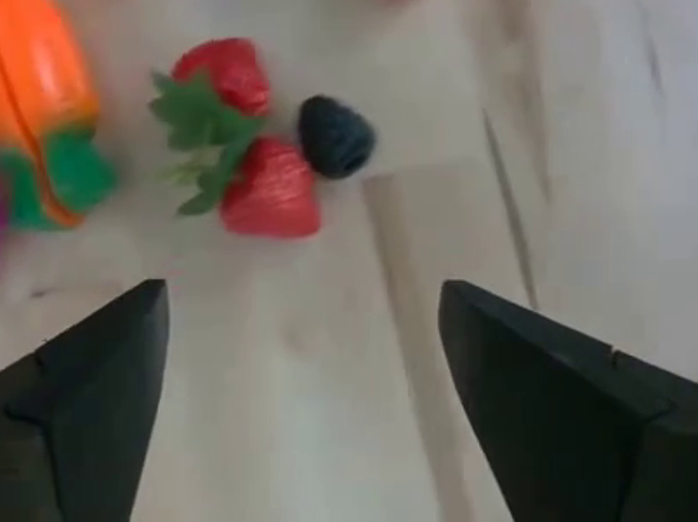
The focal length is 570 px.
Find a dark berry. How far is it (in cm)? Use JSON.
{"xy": [334, 136], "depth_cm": 17.8}
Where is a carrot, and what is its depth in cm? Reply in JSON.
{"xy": [28, 71], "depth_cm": 16.9}
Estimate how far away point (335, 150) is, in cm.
18.0
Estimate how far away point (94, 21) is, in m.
0.212
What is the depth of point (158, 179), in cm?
20.9
